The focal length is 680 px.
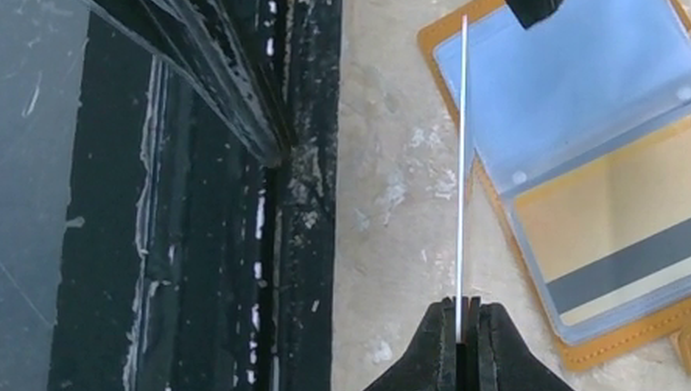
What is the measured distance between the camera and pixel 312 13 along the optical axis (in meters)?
0.333

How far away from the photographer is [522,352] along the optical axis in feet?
0.347

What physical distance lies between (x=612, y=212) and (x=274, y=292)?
15.7 centimetres

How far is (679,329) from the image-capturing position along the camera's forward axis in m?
0.233

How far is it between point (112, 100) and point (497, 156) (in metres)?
0.205

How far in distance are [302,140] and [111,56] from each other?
117 millimetres

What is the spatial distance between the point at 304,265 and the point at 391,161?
0.206 feet

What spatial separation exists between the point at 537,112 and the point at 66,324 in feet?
0.820

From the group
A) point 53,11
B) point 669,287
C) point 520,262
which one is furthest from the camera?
point 53,11

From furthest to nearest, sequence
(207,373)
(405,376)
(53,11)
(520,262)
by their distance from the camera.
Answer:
1. (53,11)
2. (207,373)
3. (520,262)
4. (405,376)

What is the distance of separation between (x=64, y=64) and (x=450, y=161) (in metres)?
0.222

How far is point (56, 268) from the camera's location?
0.369 meters

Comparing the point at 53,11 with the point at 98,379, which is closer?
the point at 98,379

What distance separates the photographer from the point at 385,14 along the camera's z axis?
31.2 centimetres

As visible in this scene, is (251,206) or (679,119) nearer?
(679,119)

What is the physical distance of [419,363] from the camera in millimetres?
102

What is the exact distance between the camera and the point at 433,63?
0.963ft

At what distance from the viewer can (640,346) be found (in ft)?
0.789

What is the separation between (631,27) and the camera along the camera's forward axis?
0.248 meters

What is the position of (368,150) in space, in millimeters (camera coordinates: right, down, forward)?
(11, -20, 307)

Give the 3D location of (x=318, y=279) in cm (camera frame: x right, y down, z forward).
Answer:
(-1.1, 3.7, 31.2)

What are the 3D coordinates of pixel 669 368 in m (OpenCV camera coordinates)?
(0.120, 0.065, 0.236)

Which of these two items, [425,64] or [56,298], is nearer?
[425,64]
